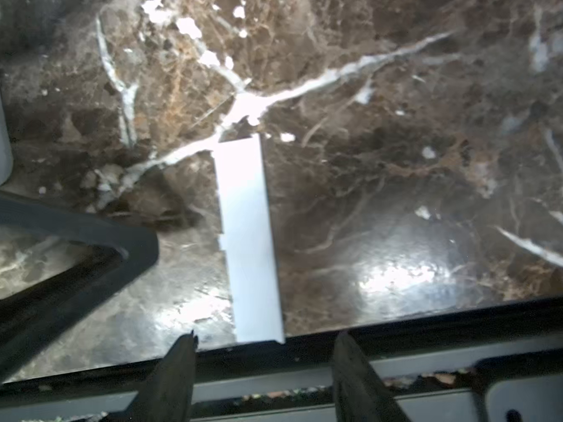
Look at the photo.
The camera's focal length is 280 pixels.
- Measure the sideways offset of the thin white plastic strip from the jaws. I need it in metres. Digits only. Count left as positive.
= +0.010
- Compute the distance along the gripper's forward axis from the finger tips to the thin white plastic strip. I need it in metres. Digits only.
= 0.055
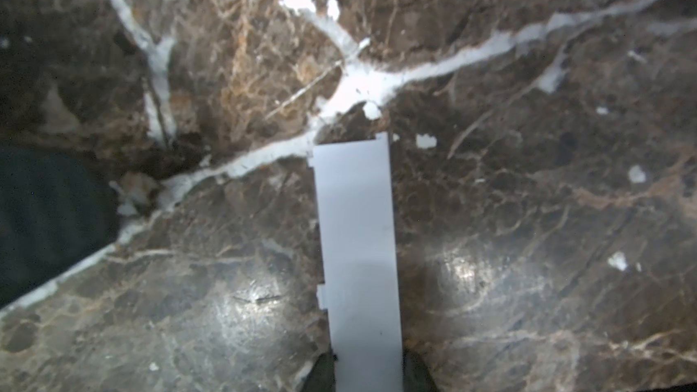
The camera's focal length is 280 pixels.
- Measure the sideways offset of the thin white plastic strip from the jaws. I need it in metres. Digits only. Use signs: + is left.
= +0.004
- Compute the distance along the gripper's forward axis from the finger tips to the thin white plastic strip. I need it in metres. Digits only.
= 0.009
